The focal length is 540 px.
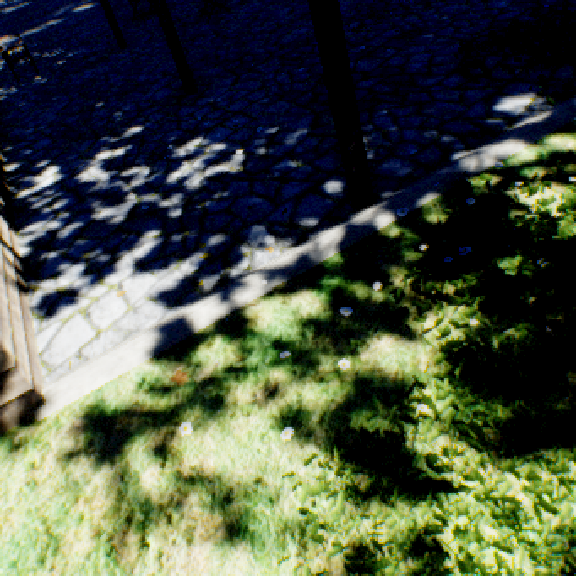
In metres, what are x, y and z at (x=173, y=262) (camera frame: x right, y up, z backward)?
(-1.10, 0.27, -5.10)

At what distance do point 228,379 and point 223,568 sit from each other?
4.01 feet

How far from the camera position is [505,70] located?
6.37 meters

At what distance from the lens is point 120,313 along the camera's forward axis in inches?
186

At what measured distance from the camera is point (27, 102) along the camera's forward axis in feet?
34.3

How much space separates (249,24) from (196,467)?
982cm

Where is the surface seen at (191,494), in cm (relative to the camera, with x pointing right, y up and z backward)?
(-58, -119, -335)

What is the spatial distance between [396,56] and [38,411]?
645 cm

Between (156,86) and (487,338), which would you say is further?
(156,86)

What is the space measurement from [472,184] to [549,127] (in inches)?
44.4

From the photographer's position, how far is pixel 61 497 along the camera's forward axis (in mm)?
3536

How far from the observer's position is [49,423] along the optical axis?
401 centimetres

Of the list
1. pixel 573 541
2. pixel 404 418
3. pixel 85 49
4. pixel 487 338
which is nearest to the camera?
pixel 573 541

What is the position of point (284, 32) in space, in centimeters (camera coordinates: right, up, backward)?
(-7, 483, -967)

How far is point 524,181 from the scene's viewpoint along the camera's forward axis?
4675mm

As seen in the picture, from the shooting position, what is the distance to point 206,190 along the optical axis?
19.6 feet

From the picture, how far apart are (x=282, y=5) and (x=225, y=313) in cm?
930

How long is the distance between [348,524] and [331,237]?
2393 mm

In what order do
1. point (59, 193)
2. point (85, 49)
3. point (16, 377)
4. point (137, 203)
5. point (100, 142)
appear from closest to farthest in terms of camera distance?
point (16, 377)
point (137, 203)
point (59, 193)
point (100, 142)
point (85, 49)

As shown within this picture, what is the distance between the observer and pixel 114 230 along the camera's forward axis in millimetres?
5808

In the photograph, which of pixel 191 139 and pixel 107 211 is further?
pixel 191 139

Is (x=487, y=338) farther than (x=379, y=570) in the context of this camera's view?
Yes

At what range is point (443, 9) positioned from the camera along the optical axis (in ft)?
27.9
